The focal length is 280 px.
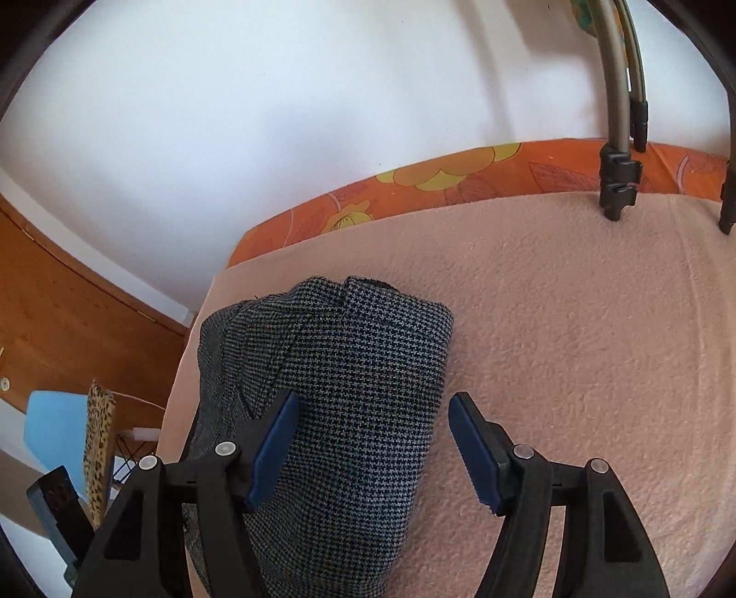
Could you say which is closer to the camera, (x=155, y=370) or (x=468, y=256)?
(x=468, y=256)

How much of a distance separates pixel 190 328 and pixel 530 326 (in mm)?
1694

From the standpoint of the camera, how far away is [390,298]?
0.420 ft

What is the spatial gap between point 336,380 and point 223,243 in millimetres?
538

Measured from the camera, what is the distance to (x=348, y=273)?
0.721 ft

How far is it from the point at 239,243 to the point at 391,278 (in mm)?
367

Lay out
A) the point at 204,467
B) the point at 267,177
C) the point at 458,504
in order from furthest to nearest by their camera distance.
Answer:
1. the point at 267,177
2. the point at 458,504
3. the point at 204,467

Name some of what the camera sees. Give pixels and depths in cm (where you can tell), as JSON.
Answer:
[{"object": "floral orange sheet", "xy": [460, 184], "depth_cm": 20.2}, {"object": "pants", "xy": [341, 377], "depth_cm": 11.8}, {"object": "wooden door", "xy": [69, 322]}]

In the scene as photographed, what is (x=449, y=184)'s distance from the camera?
0.209 metres

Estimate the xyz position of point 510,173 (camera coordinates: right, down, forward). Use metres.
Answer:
(0.109, -0.113, 0.182)

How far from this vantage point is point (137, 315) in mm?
1123

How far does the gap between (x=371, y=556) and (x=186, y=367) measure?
372mm

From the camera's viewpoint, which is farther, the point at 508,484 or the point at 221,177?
the point at 221,177

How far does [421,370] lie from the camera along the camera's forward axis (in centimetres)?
12.4

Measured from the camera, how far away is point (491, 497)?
62mm

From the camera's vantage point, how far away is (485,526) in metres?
0.095

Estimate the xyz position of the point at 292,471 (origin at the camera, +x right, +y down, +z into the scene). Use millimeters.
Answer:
(-35, 69, 111)

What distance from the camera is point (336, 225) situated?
0.276m
